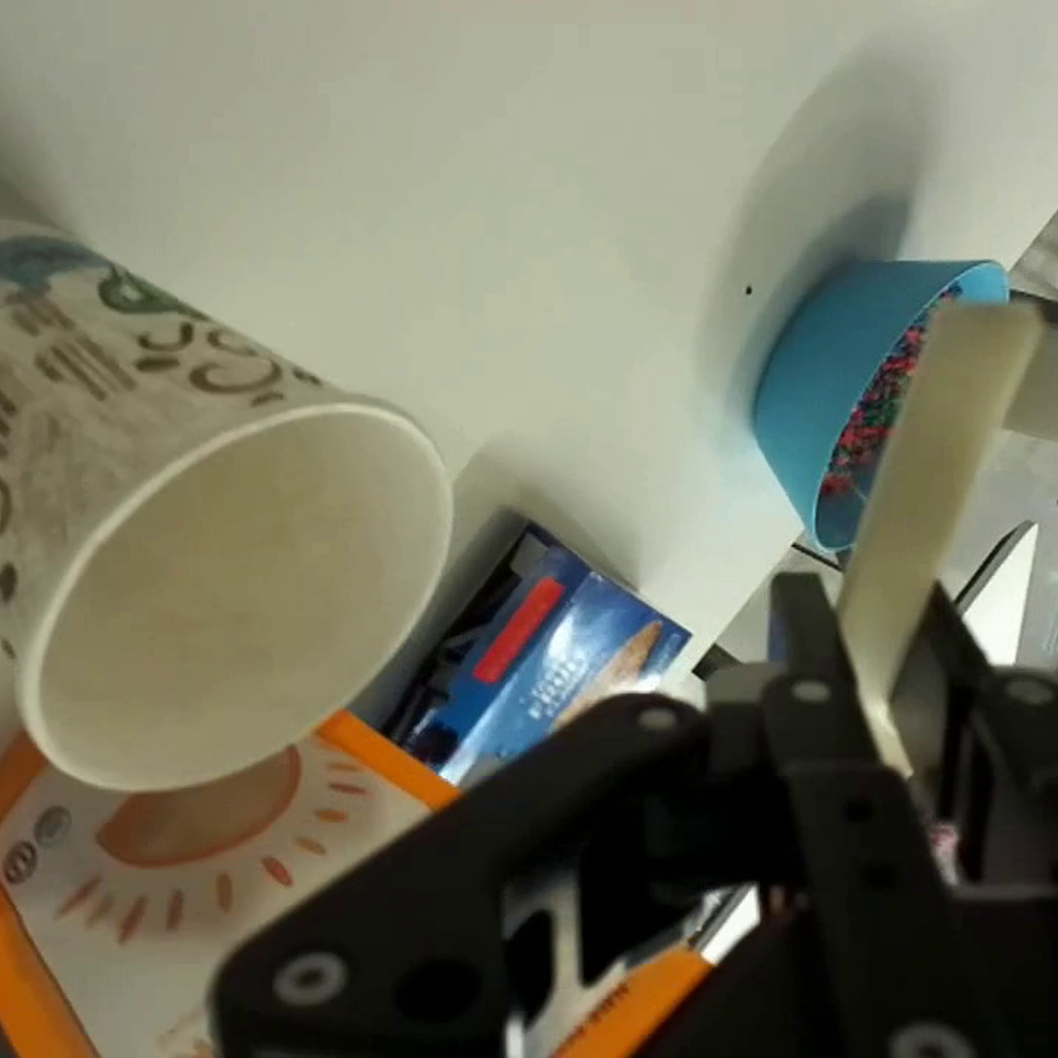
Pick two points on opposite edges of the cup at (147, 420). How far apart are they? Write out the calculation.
Real size ≈ 12.5 cm
Opposite edges: (52, 230), (304, 735)
Apparent size = √((304 - 52)² + (735 - 230)²) = 564 px
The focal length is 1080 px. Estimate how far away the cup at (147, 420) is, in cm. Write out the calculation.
Depth = focal length × real size / apparent size = 1080 × 12.5 / 564 = 23.9 cm
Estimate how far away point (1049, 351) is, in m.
1.789
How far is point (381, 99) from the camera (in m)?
0.293
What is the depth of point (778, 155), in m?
0.459
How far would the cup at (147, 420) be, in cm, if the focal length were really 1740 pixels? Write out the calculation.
Depth = focal length × real size / apparent size = 1740 × 12.5 / 564 = 38.6 cm
